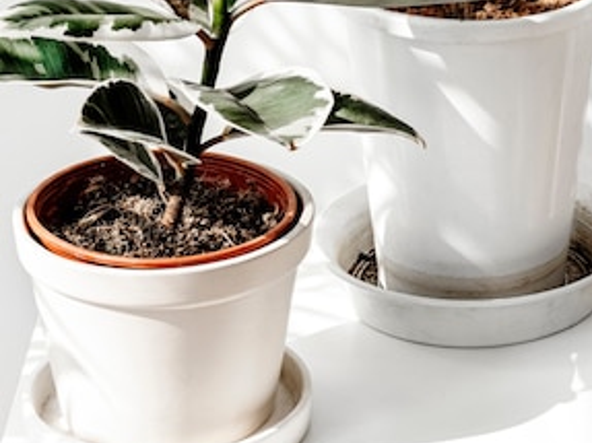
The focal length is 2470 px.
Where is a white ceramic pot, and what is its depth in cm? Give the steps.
Location: (477, 147)
Opposite edges: (456, 295), (489, 23)
Size in the image = sqrt((489 - 456)**2 + (295 - 23)**2) = 274 px
Actual size ~ 14.8 cm
Distance = focal length * actual size / size in the image = 2470 * 14.8 / 274 = 133.4 cm
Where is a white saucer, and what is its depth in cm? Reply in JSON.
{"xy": [471, 312], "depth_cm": 134.7}
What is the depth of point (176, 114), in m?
1.243
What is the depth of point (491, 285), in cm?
135.8
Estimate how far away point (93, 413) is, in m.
1.244
